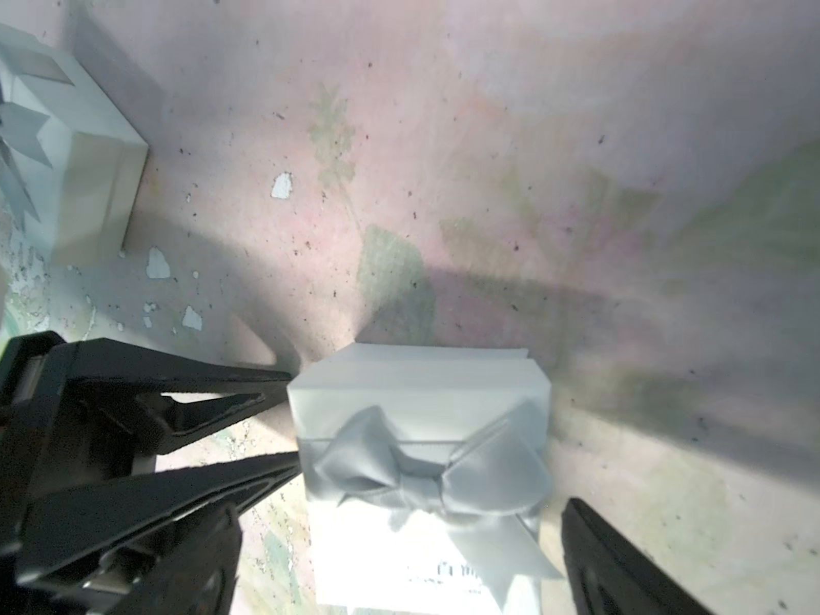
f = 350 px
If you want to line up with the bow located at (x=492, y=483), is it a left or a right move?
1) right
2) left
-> 1
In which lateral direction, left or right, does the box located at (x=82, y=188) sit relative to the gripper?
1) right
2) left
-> 2
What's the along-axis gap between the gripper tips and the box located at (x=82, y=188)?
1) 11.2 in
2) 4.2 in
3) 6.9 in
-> 2
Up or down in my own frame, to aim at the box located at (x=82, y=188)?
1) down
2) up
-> 2
